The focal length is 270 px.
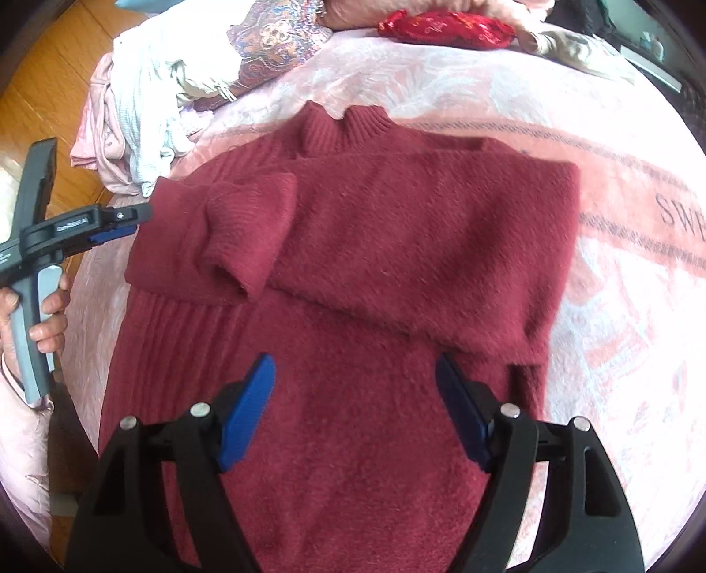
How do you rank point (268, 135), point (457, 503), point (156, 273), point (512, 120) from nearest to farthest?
point (457, 503)
point (512, 120)
point (156, 273)
point (268, 135)

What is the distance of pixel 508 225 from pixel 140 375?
1.236 ft

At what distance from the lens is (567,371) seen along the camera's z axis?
12.9 cm

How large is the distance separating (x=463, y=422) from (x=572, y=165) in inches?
8.13

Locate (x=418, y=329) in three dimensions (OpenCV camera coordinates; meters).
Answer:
(0.036, 0.023, 0.151)

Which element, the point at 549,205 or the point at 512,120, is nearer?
the point at 549,205

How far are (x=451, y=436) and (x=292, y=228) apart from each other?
19.5cm

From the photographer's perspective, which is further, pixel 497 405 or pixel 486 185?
pixel 486 185

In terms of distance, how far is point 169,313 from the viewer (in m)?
0.236

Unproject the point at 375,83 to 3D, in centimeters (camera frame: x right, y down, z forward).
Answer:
(2.9, -30.1, 31.1)

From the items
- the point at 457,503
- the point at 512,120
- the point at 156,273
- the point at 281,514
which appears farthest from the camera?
the point at 156,273

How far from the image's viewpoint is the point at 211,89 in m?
0.325

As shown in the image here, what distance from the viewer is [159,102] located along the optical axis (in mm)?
295

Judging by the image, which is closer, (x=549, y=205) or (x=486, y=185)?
(x=549, y=205)

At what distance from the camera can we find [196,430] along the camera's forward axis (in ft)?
0.202

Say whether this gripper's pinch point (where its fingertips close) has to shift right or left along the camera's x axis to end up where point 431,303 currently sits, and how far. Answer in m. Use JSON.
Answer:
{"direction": "right", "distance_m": 0.043}

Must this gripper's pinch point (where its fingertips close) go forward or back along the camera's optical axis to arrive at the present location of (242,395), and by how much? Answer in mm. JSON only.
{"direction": "back", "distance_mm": 46}

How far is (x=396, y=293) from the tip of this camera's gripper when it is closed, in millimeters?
56

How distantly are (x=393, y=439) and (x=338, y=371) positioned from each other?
0.057m

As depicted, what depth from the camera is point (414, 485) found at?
12.6cm

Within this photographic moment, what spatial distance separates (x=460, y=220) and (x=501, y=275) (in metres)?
0.050

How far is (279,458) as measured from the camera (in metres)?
0.158

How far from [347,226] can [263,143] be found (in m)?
0.202

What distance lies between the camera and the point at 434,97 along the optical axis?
26.2cm

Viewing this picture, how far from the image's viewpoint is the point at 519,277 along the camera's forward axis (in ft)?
0.455

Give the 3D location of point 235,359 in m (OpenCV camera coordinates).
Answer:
(-0.096, 0.056, 0.198)

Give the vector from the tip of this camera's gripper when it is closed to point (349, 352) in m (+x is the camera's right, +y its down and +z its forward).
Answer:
(-0.005, 0.005, 0.044)
